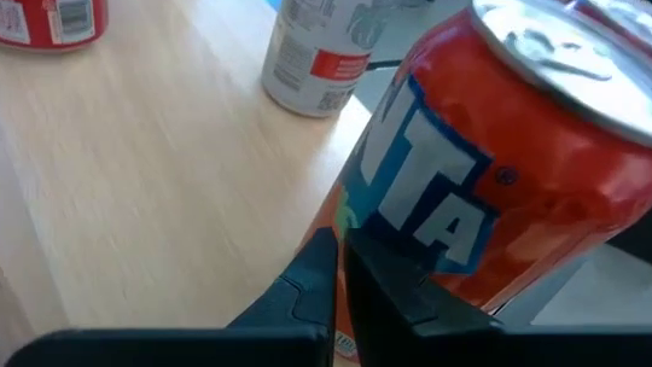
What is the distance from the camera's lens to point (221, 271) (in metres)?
0.159

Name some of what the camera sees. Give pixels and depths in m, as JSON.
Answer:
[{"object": "orange-red Fanta can", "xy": [531, 149], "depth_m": 0.076}]

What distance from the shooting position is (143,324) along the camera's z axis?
0.137 meters

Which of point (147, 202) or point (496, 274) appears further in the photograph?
point (147, 202)

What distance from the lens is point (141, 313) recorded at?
0.458ft

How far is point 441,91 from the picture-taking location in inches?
3.25

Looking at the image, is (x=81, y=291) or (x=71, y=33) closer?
(x=81, y=291)

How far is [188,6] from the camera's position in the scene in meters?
0.271

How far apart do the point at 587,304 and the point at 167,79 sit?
78.04 inches

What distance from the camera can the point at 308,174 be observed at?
8.19 inches

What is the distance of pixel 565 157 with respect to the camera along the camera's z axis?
0.246ft

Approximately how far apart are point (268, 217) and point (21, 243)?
0.215m

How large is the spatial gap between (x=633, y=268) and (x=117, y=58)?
95.64 inches

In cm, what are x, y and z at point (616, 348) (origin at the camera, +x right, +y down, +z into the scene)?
(2.6, 1.4, 3.5)

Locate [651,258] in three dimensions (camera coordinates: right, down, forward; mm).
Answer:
(1625, 377, 2001)

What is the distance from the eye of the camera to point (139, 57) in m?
0.218

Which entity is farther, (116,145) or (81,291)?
(116,145)

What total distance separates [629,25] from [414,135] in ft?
0.270
